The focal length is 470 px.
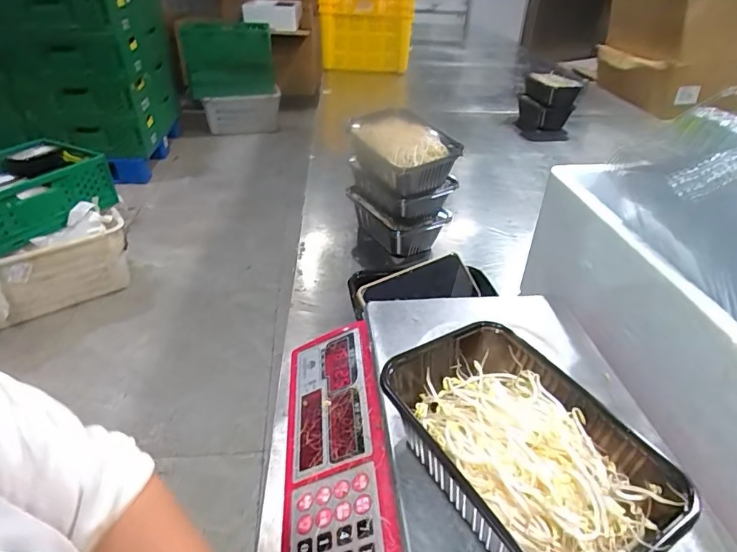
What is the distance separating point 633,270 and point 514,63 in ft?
5.820

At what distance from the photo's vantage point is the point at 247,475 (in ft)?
4.558

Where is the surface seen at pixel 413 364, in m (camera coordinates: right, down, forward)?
(0.037, 0.072, 0.383)

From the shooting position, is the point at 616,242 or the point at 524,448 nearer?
the point at 524,448

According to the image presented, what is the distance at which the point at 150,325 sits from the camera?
6.597 ft

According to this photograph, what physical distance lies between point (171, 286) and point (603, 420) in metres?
2.153

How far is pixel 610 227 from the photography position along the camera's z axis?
1.556 ft

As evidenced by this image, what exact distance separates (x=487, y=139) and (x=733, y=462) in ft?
3.605

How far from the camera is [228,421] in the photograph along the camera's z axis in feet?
5.346

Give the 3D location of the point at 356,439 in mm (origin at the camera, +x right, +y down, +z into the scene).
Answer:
(-10, 143, 410)

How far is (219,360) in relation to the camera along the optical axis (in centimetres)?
189.6

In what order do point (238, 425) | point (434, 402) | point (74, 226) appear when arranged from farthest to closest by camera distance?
point (74, 226), point (238, 425), point (434, 402)

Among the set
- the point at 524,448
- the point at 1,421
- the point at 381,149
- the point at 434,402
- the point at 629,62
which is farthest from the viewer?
the point at 629,62

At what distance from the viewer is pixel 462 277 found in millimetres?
647

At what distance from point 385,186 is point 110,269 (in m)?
1.685

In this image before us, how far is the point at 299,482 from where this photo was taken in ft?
1.325

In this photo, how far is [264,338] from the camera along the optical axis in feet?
6.263

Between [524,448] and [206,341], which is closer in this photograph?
[524,448]

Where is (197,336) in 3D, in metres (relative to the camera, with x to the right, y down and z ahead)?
(-0.729, 0.259, 1.999)

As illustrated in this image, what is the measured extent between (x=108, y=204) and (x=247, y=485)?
1.387 meters

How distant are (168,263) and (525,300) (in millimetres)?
2162

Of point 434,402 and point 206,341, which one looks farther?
point 206,341

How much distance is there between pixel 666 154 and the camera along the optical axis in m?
0.561
